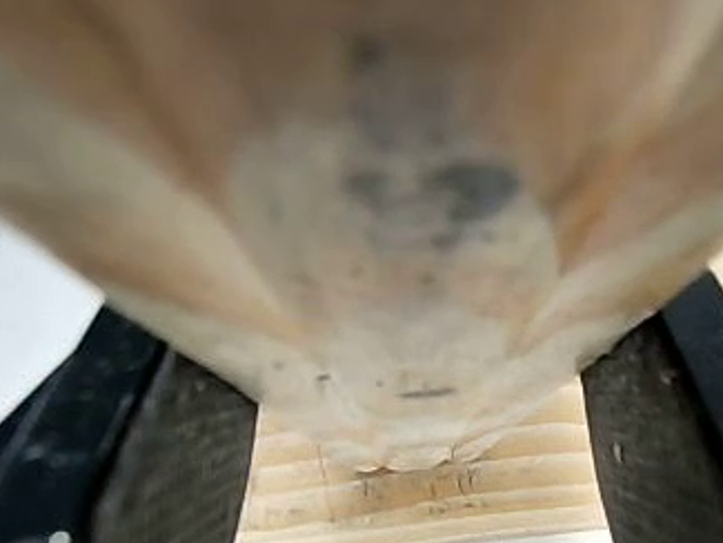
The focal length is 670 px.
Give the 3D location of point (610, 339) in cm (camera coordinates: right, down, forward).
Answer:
(2.7, 0.7, 7.3)

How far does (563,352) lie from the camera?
0.237ft

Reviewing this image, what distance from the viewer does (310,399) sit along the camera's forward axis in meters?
0.078

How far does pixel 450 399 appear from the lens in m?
0.077

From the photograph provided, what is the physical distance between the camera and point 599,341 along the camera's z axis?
0.073 m

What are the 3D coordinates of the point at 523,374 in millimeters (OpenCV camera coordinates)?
(18, 11, 75)

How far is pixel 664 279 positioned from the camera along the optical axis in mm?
63

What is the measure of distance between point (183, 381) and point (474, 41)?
0.141 ft

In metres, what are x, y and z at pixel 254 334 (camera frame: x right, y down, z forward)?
(-0.010, 0.006, 0.067)

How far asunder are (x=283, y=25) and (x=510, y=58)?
0.053 ft

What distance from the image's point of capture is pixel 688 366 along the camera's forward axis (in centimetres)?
6.2

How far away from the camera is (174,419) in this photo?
0.066m

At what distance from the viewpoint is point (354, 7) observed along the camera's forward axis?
1.75 inches

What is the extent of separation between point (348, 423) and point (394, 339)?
0.024 m

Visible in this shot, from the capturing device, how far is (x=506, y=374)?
73 millimetres
